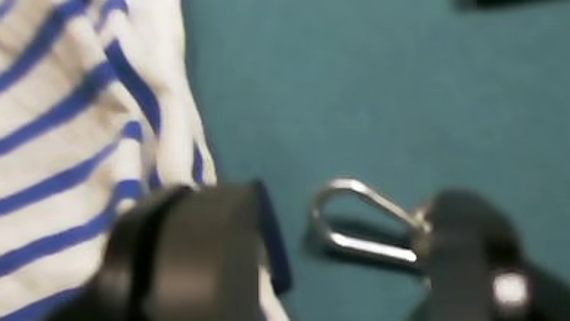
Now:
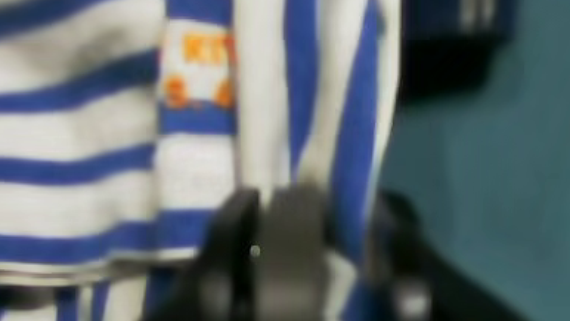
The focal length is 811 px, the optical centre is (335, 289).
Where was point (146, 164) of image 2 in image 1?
out of view
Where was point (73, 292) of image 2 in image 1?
out of view
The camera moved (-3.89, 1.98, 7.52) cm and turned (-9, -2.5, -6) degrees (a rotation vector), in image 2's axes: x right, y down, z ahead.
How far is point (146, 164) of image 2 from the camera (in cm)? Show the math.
In image 1: out of view, so can't triangulate
Estimated depth: about 16.8 cm
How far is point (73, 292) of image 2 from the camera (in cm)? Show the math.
In image 1: out of view, so can't triangulate
Estimated depth: about 17.8 cm
